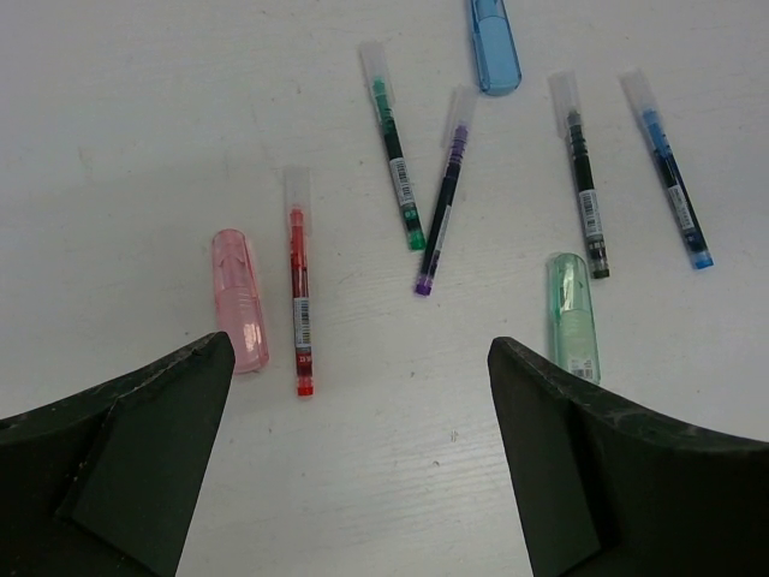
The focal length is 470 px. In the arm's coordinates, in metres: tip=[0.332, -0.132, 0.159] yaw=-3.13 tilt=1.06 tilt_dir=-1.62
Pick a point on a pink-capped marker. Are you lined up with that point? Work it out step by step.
Pink-capped marker: pixel (238, 311)
Spot straight below the gripper: (345, 359)
Offset right in the image ≈ -0.063 m
Offset up in the image ≈ 0.027 m
Image right, in the arm's axes = (cos(yaw), sin(yaw)) = (cos(-3.13), sin(-3.13)) = (-1.000, -0.012)
Image up, in the arm's axes = (-sin(yaw), cos(yaw)) = (0.012, -1.000)
Move = offset right × image right + offset up × image up = -0.063 × (-1.000, -0.012) + 0.027 × (0.012, -1.000) = (0.063, -0.026) m
New position = tip + move = (0.332, -0.132) + (0.063, -0.026) = (0.395, -0.158) m
Distance to move = √(0.063² + (-0.026)²) = 0.068 m
Lined up (within 0.02 m)? 0.068 ≥ 0.02, so no
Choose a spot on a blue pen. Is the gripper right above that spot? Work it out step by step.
Blue pen: pixel (637, 87)
Spot straight below the gripper: (345, 359)
Offset right in the image ≈ 0.199 m
Offset up in the image ≈ 0.188 m
Image right, in the arm's axes = (cos(yaw), sin(yaw)) = (cos(-3.13), sin(-3.13)) = (-1.000, -0.012)
Image up, in the arm's axes = (-sin(yaw), cos(yaw)) = (0.012, -1.000)
Move = offset right × image right + offset up × image up = 0.199 × (-1.000, -0.012) + 0.188 × (0.012, -1.000) = (-0.197, -0.190) m
New position = tip + move = (0.332, -0.132) + (-0.197, -0.190) = (0.135, -0.322) m
Distance to move = √((-0.197)² + (-0.190)²) = 0.274 m
Lined up (within 0.02 m)? 0.274 ≥ 0.02, so no
